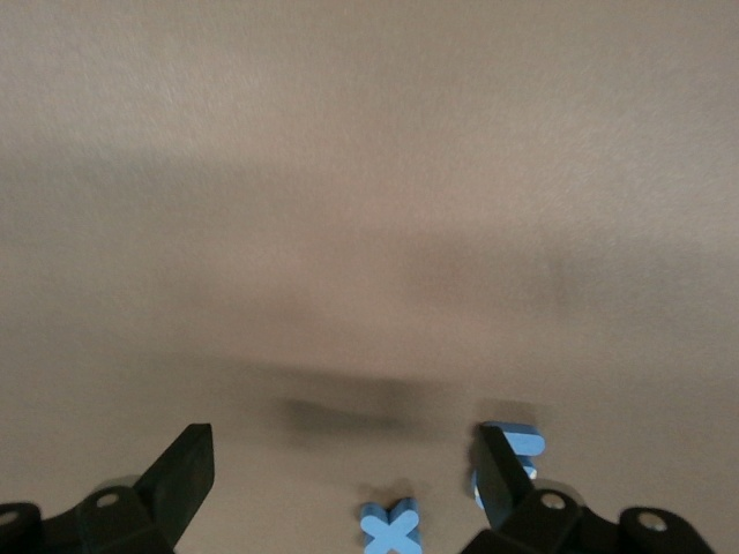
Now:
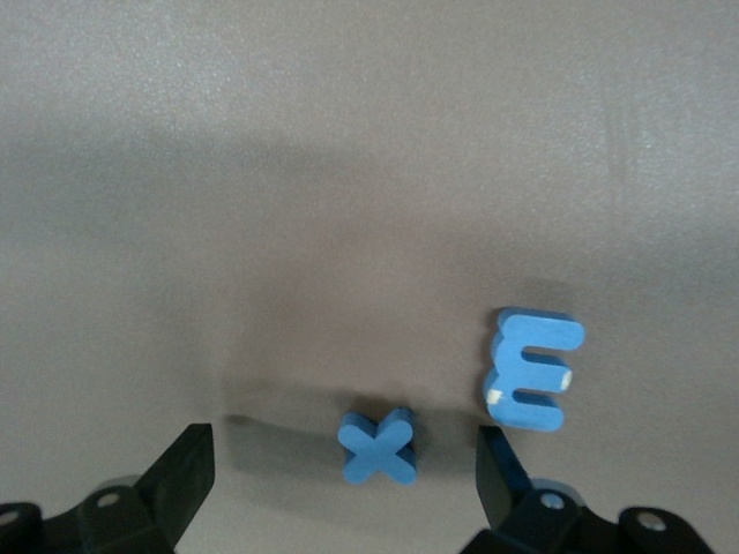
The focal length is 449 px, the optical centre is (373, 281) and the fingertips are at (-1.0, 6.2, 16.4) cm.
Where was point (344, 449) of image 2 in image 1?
[365, 533]
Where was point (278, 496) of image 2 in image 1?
out of view
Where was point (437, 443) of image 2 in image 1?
[437, 525]
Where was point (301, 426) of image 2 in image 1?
[330, 513]
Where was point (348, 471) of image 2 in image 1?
[368, 549]
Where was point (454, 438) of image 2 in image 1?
[450, 521]
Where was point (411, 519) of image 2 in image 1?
out of view
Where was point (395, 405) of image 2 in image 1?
[403, 496]
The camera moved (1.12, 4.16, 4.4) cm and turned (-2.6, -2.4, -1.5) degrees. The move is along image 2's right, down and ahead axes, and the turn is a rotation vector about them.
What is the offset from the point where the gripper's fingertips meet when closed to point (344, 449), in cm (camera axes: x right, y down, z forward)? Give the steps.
Same point in image 1: (365, 533)
Lens distortion: small
Without the rotation = (365, 533) rotated by (2.6, 2.4, 1.5) degrees = (378, 507)
Shift in y = 507 - 449 = 58 px
Pixels from centre = 507 - 281 = 226 px
Depth = (focal length × move down - pixels from centre × move ahead) / shift = (449 × 4.16 - 226 × 4.4) / 58 = (1867.84 - 994.4) / 58 = 873.44 / 58 = 15.1 cm
Right of the camera = (x - centre x) × depth / focal length = (344 - 373) × 15.1 / 449 = -1.0 cm
Down from the camera = (y - centre y) × depth / focal length = (449 - 281) × 15.1 / 449 = 5.6 cm
From the fingertips = (right, down, depth) - fingertips = (-1.0, 5.6, 15.1) - (-1.0, 6.2, 16.4) = (0.0, -0.6, -1.3) cm
Would the fingertips close on that exact spot? yes
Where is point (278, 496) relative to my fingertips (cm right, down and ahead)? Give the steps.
Same point in image 1: out of view, so can't triangulate
Depth by eye ≈ 15.9 cm
Right of the camera = (x - centre x) × depth / focal length = (278 - 373) × 15.9 / 449 = -3.4 cm
Down from the camera = (y - centre y) × depth / focal length = (496 - 281) × 15.9 / 449 = 7.6 cm
From the fingertips = (right, down, depth) - fingertips = (-3.4, 7.6, 15.9) - (-1.0, 6.2, 16.4) = (-2.4, 1.4, -0.5) cm
Would the fingertips close on that exact spot? maybe
